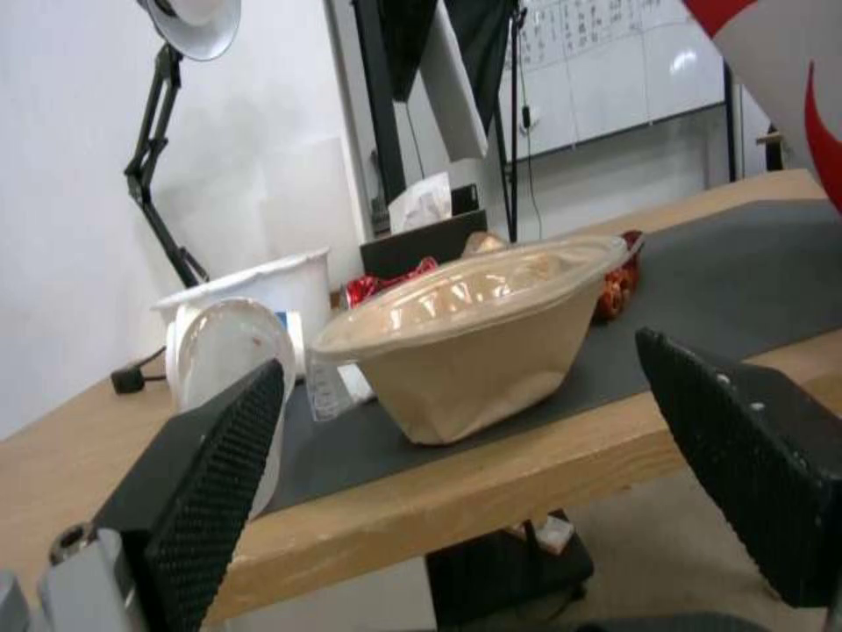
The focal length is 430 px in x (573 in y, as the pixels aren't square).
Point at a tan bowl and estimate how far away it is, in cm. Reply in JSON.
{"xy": [469, 343], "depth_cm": 22.4}
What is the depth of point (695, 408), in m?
0.099
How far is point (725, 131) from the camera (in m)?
2.999
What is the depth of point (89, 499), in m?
0.337
